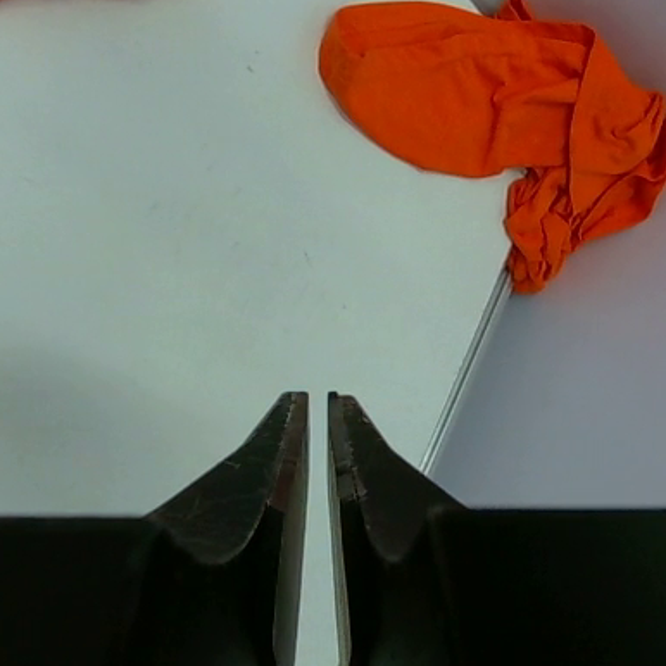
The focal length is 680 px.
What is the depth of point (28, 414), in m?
0.350
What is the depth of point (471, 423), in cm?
59.5
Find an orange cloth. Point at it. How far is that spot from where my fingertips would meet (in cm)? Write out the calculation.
Where the fingertips would meet: at (315, 408), depth ≈ 14.9 cm
Orange cloth: at (464, 92), depth ≈ 49.8 cm
Forward = object depth − fingertip depth = 49.8 − 14.9 = 34.9 cm
Right of the fingertips ≈ 11.0 cm
Down from the fingertips ≈ -18.3 cm
Distance = √(forward² + right² + down²) = √(34.9² + 11.0² + (-18.3)²) = 40.9 cm
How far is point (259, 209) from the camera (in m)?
0.421
